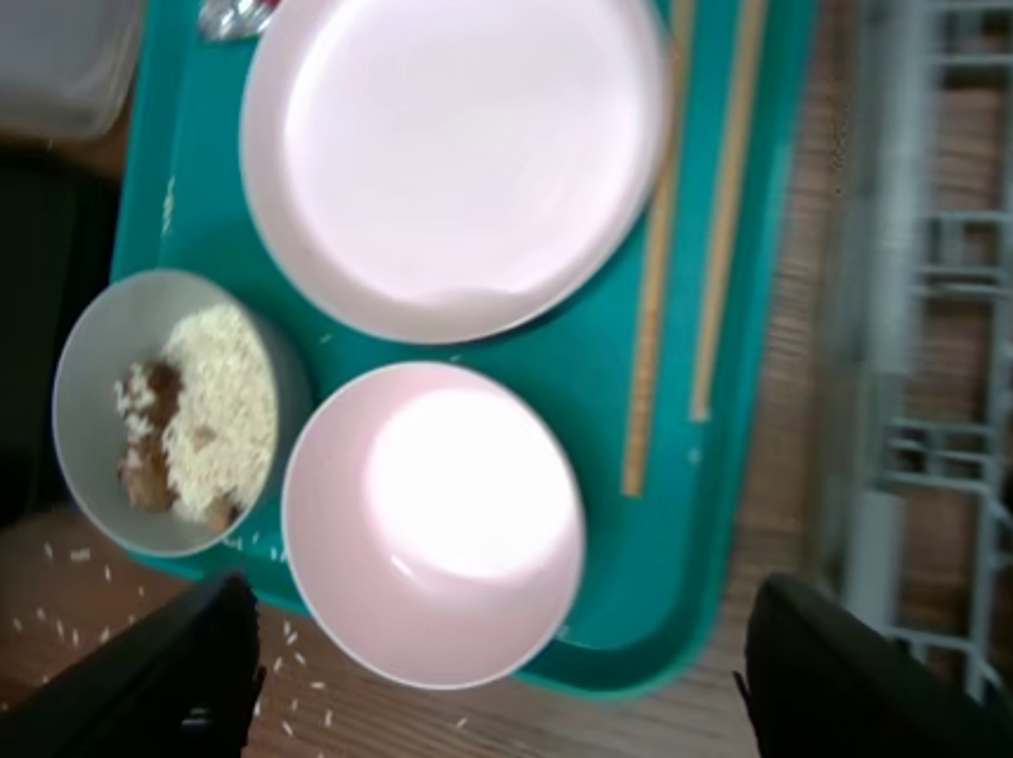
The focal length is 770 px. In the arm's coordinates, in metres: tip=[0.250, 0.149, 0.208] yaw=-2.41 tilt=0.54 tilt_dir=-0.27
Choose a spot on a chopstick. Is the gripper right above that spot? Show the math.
Chopstick: at (702, 393)
Where the gripper would land: (669, 430)
Offset right in the picture ≈ 0.013 m
Offset up in the picture ≈ 0.016 m
Picture right, in the arm's axes = (cos(yaw), sin(yaw)) = (cos(-2.41), sin(-2.41)) = (-0.744, -0.668)
Picture up, in the arm's axes = (-sin(yaw), cos(yaw)) = (0.668, -0.744)
Move = offset right × picture right + offset up × picture up = 0.013 × (-0.744, -0.668) + 0.016 × (0.668, -0.744) = (0.001, -0.021) m
Target = tip + move = (0.250, 0.149) + (0.001, -0.021) = (0.251, 0.128) m
Distance to move = √(0.001² + (-0.021)²) = 0.021 m
Lined up (within 0.02 m)? 0.021 ≥ 0.02, so no
